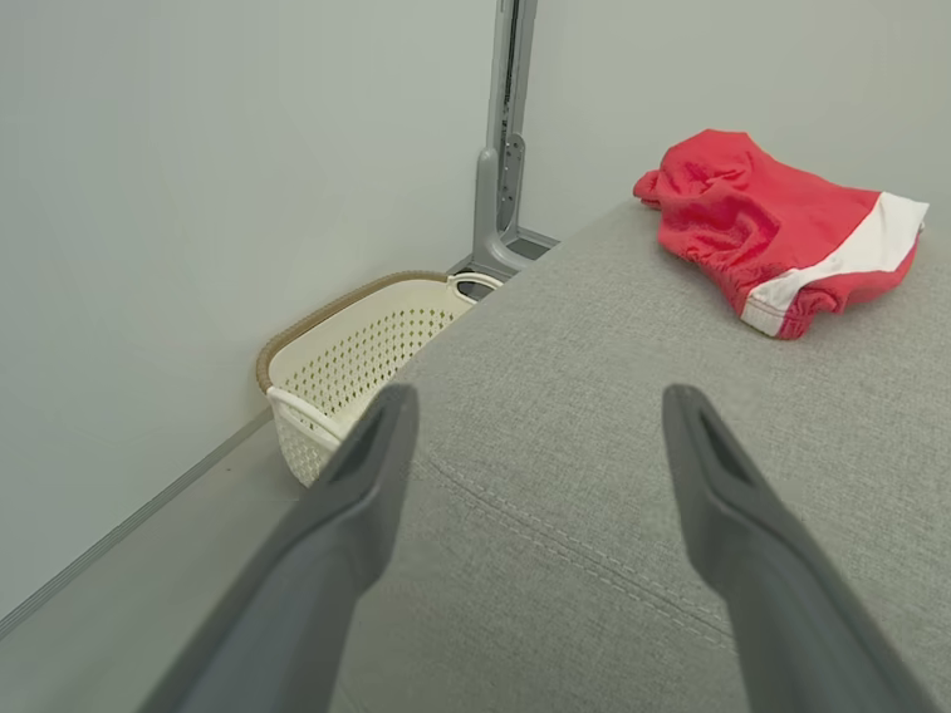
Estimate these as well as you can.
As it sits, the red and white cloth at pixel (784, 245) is 4.5 centimeters tall.
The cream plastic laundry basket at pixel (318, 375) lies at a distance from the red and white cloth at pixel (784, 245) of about 51.0 centimeters.
